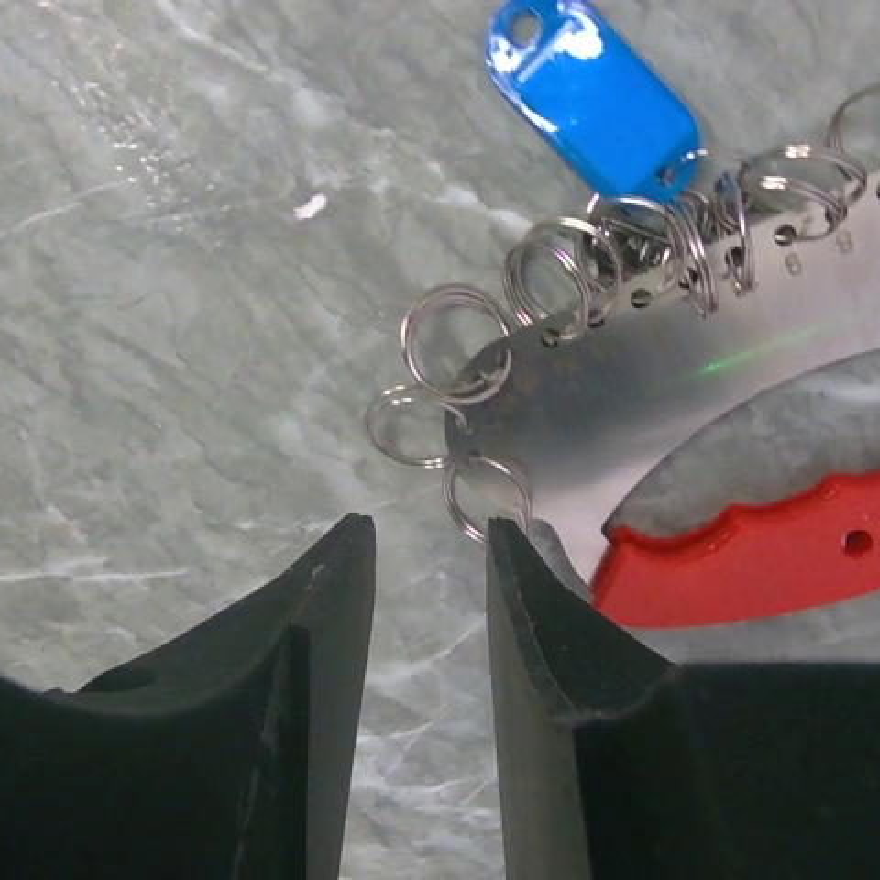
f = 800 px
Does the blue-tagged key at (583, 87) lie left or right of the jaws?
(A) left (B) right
B
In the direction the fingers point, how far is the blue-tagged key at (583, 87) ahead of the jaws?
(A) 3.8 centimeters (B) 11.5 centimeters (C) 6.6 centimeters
C
